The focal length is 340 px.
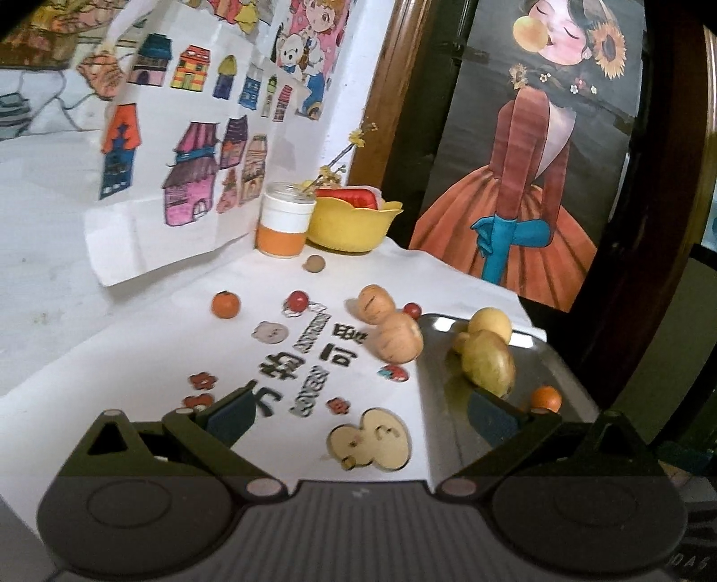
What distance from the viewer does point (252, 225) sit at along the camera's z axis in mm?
490

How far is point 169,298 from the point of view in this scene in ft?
1.03

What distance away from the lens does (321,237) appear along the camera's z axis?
56.8cm

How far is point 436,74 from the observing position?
74.3cm

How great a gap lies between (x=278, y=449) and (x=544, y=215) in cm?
97.0

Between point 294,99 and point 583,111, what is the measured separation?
860 mm

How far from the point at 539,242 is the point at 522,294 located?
17.5 cm

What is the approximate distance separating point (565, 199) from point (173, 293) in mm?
1013

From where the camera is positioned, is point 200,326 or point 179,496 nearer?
point 179,496

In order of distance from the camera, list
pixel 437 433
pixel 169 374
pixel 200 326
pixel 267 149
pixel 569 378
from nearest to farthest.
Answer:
pixel 169 374 < pixel 437 433 < pixel 200 326 < pixel 569 378 < pixel 267 149

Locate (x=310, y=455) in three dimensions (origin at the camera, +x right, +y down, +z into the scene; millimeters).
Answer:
(-33, 96, 203)

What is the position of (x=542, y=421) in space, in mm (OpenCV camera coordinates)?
(53, 33, 84)

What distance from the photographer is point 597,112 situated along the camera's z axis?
0.69 meters

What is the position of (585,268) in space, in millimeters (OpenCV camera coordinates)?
(731, -138, 899)

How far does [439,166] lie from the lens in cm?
85.7

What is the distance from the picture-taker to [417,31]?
1.762ft

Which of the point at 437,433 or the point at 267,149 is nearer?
the point at 437,433

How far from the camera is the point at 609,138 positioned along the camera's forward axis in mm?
713

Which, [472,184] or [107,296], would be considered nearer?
[107,296]

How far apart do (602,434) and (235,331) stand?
0.988 feet

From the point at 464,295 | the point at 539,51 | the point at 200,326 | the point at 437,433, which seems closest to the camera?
the point at 437,433

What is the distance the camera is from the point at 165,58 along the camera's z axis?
18.4cm

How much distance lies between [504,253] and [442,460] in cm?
84.7
